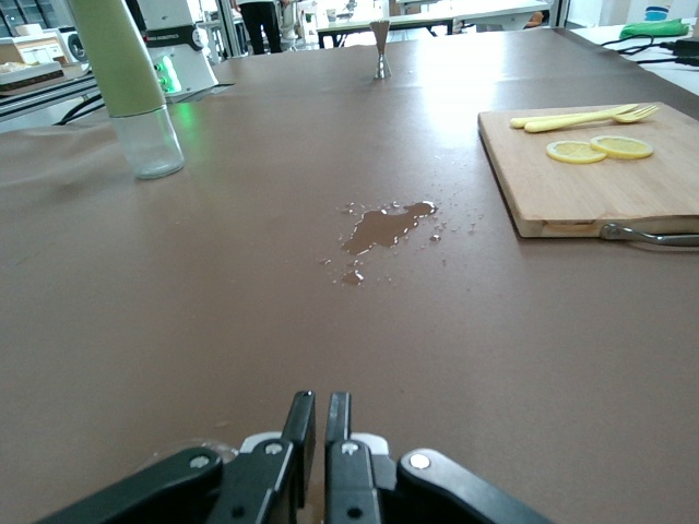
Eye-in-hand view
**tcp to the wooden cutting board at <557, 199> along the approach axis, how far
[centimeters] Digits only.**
21

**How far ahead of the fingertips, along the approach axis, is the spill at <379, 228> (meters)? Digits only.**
0.23

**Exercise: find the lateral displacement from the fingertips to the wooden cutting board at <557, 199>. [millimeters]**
right by 189

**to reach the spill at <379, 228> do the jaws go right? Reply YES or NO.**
YES

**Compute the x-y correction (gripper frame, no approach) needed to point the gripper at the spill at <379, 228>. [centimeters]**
right by 4, up by 7

